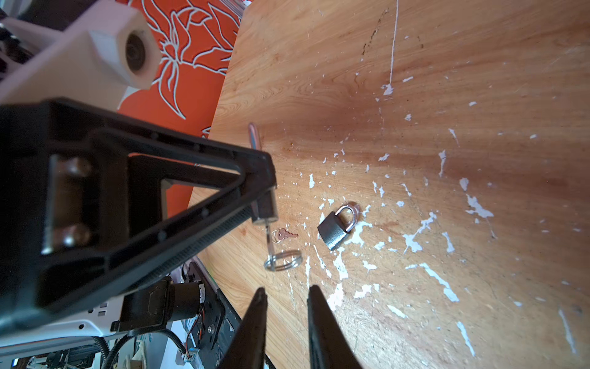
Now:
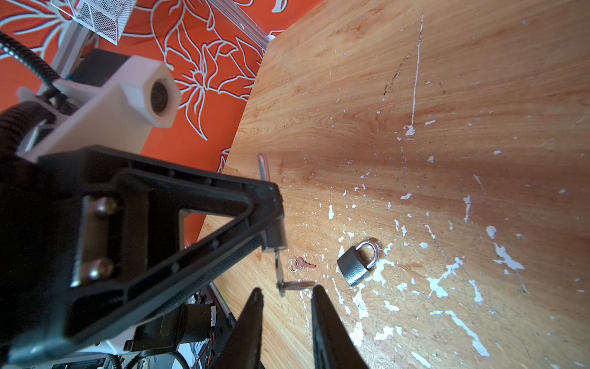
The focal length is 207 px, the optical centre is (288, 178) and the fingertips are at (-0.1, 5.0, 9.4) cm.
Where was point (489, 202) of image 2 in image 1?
[463, 154]
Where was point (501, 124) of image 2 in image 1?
[478, 74]
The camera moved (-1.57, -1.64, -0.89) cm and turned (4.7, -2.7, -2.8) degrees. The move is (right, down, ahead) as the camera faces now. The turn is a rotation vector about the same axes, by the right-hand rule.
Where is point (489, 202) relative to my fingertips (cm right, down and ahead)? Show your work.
Match in image 1: (463, 154)
Lens distortion: small, but non-square pixels can throw off triangulation
Estimated depth ≈ 17.7 cm
Right of the camera ≈ 17.2 cm
Down from the camera ≈ 1.9 cm
Offset = (right, down, depth) - fingertips = (17.2, 1.9, 17.7) - (-0.1, 5.0, 9.4) = (17.3, -3.1, 8.3) cm
Would the fingertips close on that exact spot? no
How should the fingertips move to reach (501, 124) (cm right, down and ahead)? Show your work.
Match in image 1: (478, 74)
Lens distortion: small, but non-square pixels can throw off triangulation
Estimated depth ≈ 18.7 cm
Right of the camera ≈ 19.3 cm
Down from the camera ≈ -4.6 cm
Offset = (right, down, depth) - fingertips = (19.3, -4.6, 18.7) - (-0.1, 5.0, 9.4) = (19.4, -9.6, 9.3) cm
Would the fingertips close on that exact spot? no
